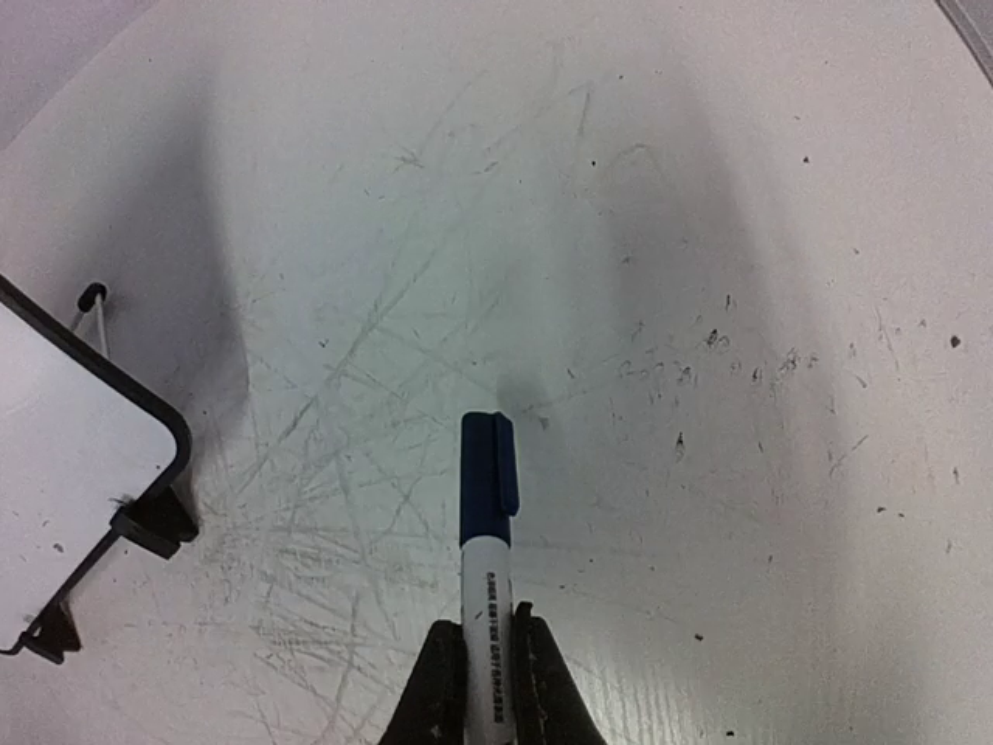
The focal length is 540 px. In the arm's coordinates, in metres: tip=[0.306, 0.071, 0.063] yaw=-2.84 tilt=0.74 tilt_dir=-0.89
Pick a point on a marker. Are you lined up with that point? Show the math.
Marker: at (487, 500)
Where the gripper would land if lowered straight down: (496, 643)
Error right in the image: about -0.005 m
Error up in the image: about 0.028 m
Image right, in the arm's axes = (cos(yaw), sin(yaw)) = (cos(-2.84), sin(-2.84)) = (-0.955, -0.297)
Image up, in the arm's axes = (-sin(yaw), cos(yaw)) = (0.297, -0.955)
Move = error right * image right + error up * image up = -0.005 * (-0.955, -0.297) + 0.028 * (0.297, -0.955) = (0.013, -0.025) m
New position = tip + move = (0.306, 0.071) + (0.013, -0.025) = (0.319, 0.046) m
Length of the move = sqrt(0.013^2 + (-0.025)^2) = 0.028 m
Lined up (within 0.02 m)? 0.028 >= 0.02, so no
